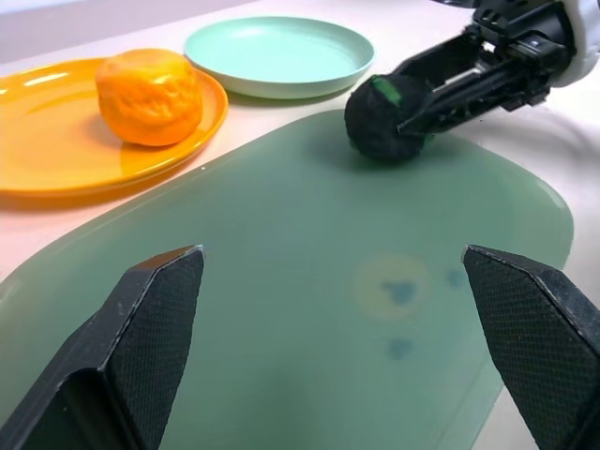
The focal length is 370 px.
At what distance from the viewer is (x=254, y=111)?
1.079ft

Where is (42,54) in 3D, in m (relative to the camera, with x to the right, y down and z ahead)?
(-0.286, -0.192, 0.406)

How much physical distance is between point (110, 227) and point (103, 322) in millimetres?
168

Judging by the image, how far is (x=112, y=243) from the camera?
0.204m

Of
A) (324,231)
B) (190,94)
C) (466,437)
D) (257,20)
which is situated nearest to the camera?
(466,437)

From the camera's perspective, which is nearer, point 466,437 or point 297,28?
point 466,437

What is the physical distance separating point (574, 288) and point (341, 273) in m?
0.127

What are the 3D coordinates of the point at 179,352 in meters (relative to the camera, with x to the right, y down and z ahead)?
(-0.027, 0.028, 0.083)

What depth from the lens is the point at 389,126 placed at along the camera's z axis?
0.758ft

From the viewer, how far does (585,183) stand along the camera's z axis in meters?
0.255

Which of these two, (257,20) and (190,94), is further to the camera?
(257,20)

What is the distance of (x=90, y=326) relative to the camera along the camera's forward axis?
6.4 centimetres

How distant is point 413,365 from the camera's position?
157mm

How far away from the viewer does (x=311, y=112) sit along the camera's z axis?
32.4 centimetres

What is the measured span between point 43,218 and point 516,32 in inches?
12.07

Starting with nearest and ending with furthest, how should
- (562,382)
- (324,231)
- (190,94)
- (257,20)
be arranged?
(562,382) → (324,231) → (190,94) → (257,20)

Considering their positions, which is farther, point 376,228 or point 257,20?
point 257,20

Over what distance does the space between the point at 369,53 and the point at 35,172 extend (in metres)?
0.323

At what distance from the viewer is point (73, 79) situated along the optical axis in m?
0.336

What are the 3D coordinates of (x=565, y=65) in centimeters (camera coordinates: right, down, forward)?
(16.2, -9.9, 22.3)

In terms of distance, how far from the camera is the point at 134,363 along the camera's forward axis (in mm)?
64

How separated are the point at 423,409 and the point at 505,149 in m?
0.222
